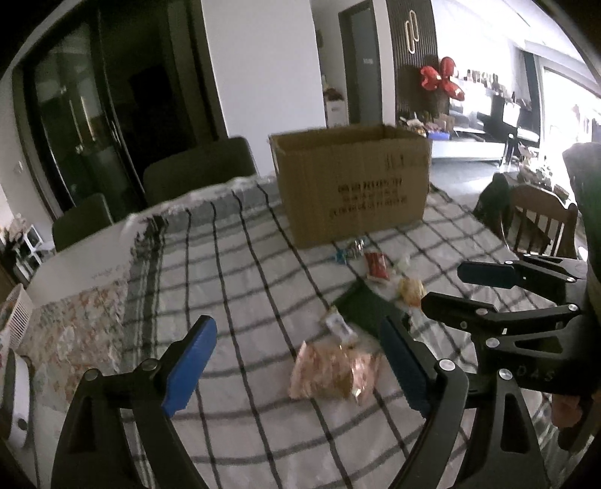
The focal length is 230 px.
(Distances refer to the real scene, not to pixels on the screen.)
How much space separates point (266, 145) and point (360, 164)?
1144mm

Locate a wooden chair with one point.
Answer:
(541, 222)

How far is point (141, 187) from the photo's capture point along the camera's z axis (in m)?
1.257

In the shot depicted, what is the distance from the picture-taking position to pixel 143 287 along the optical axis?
0.338m

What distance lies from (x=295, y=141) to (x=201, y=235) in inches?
9.86

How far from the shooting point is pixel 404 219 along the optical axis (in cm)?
35.4

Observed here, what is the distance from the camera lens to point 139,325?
0.279m

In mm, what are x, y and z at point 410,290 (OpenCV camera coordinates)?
(137, 42, 256)

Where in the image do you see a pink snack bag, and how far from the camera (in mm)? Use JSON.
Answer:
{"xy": [332, 371], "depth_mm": 187}

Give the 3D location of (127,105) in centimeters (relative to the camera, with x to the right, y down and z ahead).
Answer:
(-106.7, -93.5, 90.9)

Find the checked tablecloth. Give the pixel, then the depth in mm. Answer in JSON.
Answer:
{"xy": [233, 271], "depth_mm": 340}

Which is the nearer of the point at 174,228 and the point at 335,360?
the point at 335,360

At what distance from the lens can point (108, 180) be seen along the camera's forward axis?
113.3 cm

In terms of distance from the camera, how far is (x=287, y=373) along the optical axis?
21.9cm

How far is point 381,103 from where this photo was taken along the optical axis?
2103 mm

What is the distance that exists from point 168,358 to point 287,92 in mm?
1379

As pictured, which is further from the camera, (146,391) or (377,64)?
(377,64)

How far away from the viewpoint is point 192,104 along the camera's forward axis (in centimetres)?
107.6

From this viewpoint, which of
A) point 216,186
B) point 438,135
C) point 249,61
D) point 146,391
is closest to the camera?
point 146,391

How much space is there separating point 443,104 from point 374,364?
279.0 centimetres
